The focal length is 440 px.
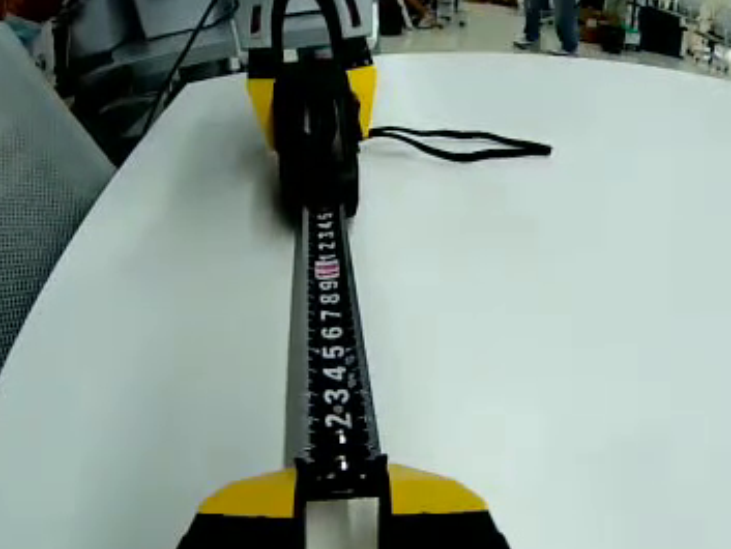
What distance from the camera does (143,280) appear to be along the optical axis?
23.0 centimetres

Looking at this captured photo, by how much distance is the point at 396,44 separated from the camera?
3459 mm

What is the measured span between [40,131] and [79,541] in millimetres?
324

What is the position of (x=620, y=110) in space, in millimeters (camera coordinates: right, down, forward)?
(280, -176, 395)

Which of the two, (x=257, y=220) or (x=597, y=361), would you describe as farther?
(x=257, y=220)

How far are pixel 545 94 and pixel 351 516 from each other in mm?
449

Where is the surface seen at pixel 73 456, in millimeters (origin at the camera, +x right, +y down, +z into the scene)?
(-126, 81, 147)

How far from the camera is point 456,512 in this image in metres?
0.080

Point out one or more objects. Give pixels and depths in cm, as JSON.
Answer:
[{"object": "blade", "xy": [334, 334], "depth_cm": 16.5}]

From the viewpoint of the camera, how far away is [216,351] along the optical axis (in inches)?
7.56

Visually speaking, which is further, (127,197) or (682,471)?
(127,197)

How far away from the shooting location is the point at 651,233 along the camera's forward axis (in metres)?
0.239

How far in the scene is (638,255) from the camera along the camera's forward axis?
0.736 ft

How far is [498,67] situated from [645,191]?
30.3cm

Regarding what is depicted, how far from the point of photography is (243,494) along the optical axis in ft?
0.283

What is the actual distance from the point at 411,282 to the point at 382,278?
0.049 ft

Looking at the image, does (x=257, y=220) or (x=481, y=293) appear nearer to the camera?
(x=481, y=293)

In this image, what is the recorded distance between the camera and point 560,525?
12.5 centimetres
